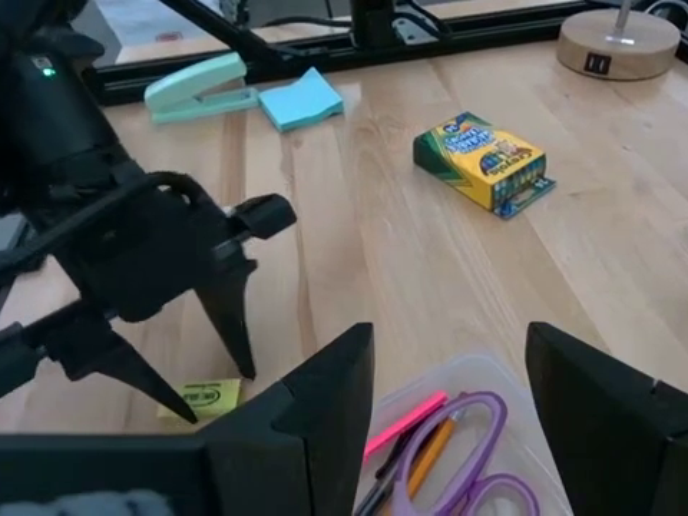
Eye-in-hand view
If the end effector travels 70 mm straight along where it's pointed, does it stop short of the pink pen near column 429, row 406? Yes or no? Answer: Yes
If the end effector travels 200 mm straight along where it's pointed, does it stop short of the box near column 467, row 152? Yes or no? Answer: Yes
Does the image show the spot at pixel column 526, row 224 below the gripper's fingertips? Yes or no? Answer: No
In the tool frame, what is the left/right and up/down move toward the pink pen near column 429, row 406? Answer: Right by 3 mm and down by 112 mm
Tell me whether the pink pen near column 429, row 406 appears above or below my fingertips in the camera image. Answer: Below
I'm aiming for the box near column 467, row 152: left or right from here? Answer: Right
